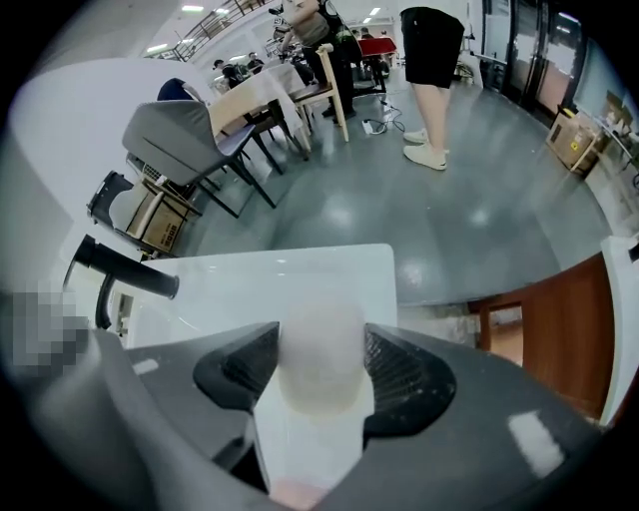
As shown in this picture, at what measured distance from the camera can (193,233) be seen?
3.766 feet

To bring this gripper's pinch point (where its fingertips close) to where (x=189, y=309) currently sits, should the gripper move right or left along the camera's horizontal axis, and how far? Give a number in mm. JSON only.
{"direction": "left", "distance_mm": 199}

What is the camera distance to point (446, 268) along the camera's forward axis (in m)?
0.51

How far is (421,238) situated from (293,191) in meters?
0.78

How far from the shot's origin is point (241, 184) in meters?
1.18

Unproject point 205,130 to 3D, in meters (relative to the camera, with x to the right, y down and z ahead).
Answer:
(-0.434, -0.445, 0.377)

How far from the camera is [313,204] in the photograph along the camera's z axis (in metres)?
0.83

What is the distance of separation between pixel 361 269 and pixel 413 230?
61.9cm

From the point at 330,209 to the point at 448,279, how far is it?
25.10 inches

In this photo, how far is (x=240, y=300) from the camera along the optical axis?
0.511ft

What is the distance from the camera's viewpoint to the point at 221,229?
1.01 meters

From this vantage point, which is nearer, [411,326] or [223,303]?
[223,303]

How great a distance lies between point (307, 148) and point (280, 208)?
55.5cm

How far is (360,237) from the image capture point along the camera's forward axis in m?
0.67

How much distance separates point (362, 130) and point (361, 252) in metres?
1.38

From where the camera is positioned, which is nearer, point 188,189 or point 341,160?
point 341,160

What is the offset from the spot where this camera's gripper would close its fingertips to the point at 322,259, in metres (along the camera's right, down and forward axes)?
(0.007, -0.045, 0.033)

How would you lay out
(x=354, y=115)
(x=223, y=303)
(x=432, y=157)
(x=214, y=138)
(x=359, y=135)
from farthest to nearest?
(x=354, y=115)
(x=359, y=135)
(x=432, y=157)
(x=214, y=138)
(x=223, y=303)

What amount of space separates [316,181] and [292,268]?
886 millimetres

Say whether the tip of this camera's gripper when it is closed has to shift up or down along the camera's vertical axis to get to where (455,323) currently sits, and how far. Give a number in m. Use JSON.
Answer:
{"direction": "down", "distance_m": 0.340}

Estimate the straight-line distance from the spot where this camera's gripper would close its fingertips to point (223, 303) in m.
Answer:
0.13

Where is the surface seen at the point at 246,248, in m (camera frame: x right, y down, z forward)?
(-0.464, -0.020, 0.848)

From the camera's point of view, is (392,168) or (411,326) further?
(392,168)

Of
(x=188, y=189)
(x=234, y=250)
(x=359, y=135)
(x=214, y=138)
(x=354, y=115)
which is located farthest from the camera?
(x=188, y=189)

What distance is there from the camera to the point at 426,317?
0.68 m

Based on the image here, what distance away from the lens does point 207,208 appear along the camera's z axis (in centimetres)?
123.2

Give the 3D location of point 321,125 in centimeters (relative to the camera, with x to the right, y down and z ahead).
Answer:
(-1.4, -125.4, 124.4)
